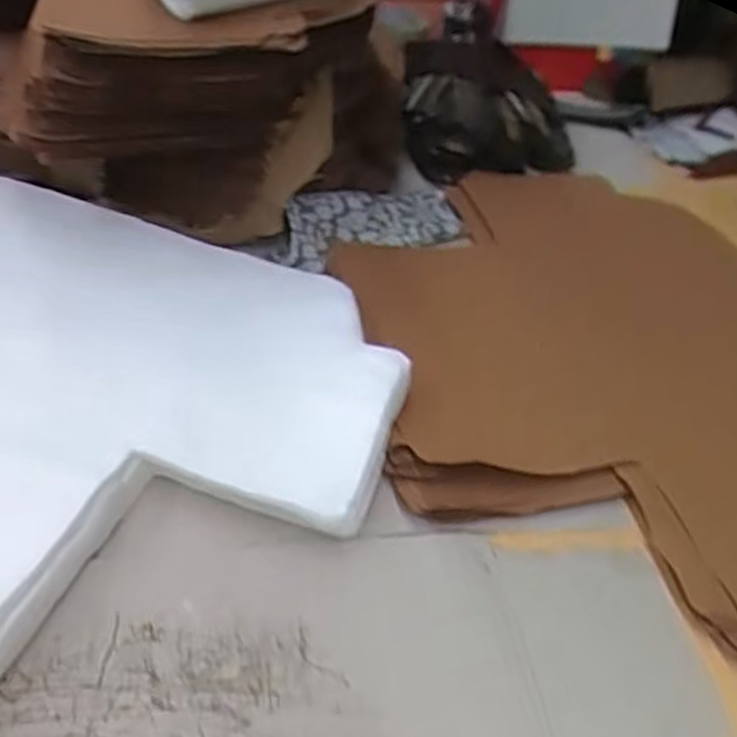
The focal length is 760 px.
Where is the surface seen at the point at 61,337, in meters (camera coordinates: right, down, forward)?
(-0.171, -0.017, 0.421)

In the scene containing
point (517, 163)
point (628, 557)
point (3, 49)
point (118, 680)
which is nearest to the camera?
point (118, 680)

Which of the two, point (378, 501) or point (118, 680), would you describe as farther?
point (378, 501)

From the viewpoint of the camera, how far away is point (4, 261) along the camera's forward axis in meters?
0.464

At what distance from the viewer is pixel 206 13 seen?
0.437 metres

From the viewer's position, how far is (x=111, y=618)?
0.337 m

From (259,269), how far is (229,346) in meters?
0.085

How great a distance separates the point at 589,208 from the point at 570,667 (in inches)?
15.37

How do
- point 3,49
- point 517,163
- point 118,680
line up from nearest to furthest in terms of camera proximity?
point 118,680 → point 3,49 → point 517,163

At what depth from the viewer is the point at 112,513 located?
14.24 inches

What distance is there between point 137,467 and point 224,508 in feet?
0.158

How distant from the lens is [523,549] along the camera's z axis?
386 millimetres

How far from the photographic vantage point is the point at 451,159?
628mm

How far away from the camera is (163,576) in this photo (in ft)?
1.173

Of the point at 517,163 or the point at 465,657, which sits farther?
the point at 517,163

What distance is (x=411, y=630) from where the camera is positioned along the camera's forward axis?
1.133ft

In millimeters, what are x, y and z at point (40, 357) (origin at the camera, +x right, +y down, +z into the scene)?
(-178, -6, 411)

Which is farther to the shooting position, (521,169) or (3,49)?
(521,169)

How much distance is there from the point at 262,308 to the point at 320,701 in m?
0.236

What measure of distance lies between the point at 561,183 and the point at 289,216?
0.247 m

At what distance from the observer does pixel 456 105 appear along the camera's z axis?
25.73 inches

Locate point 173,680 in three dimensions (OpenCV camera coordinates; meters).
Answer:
(-0.082, 0.132, 0.321)

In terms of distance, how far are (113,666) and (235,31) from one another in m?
0.334
